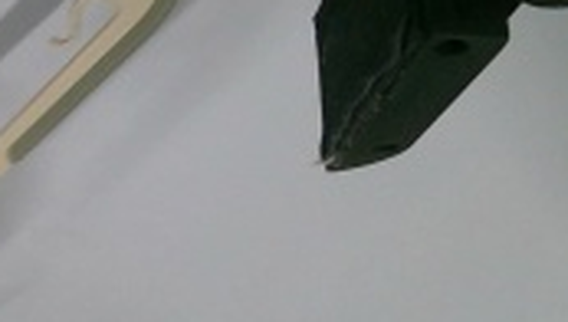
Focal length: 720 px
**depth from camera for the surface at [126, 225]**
Approx. 31.2 centimeters

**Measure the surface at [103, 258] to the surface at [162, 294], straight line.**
Approx. 3.6 centimeters

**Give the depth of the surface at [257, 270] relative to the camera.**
Approx. 33.8 centimeters

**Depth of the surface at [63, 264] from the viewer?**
Approx. 32.3 centimeters

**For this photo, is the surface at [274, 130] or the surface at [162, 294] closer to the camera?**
The surface at [274, 130]

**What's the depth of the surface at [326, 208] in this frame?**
Approx. 31.9 centimeters

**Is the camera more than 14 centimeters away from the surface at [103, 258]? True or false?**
True

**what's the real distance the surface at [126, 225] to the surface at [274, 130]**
Approx. 8.1 centimeters

